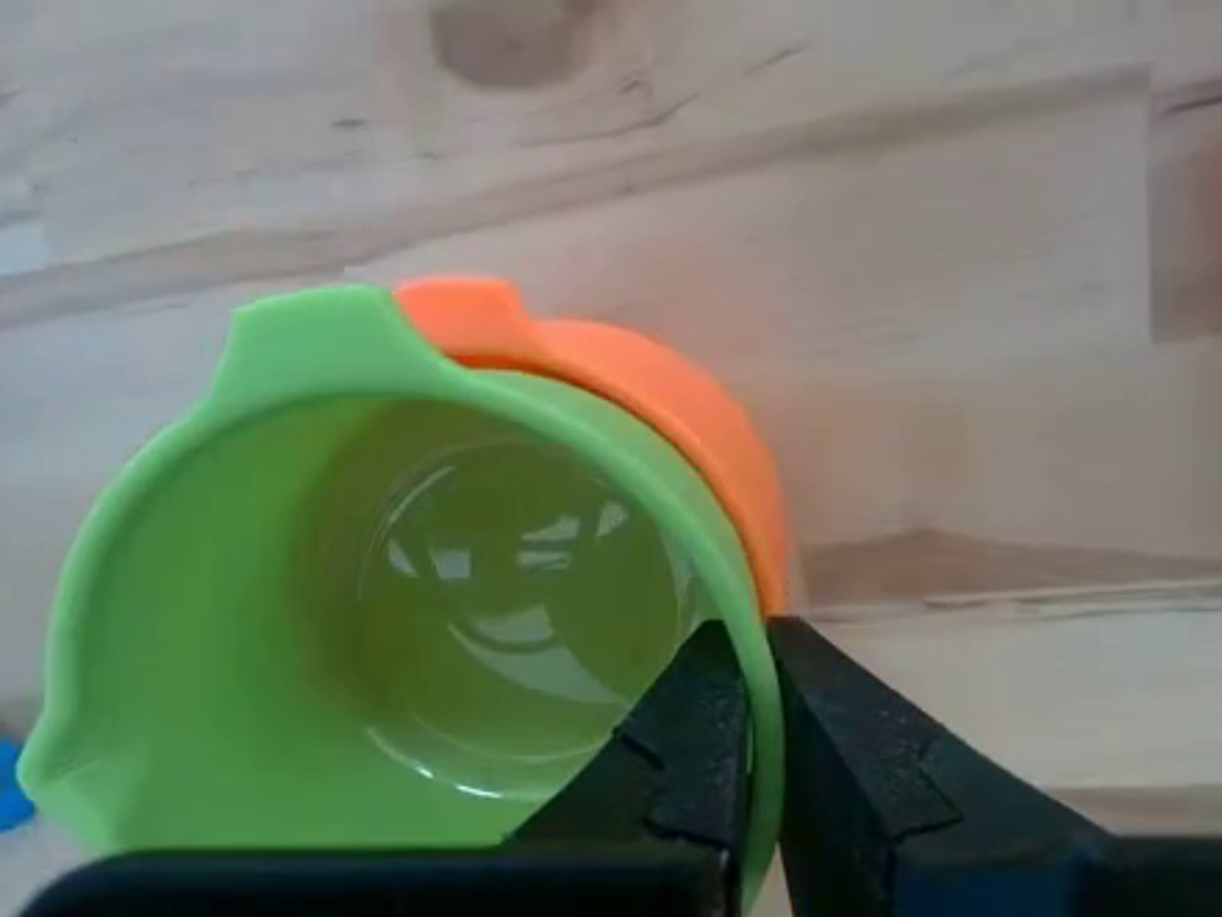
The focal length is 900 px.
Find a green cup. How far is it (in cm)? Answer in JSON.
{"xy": [406, 559], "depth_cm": 14.4}
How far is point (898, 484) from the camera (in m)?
0.168
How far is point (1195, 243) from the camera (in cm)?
14.5
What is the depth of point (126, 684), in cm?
10.9
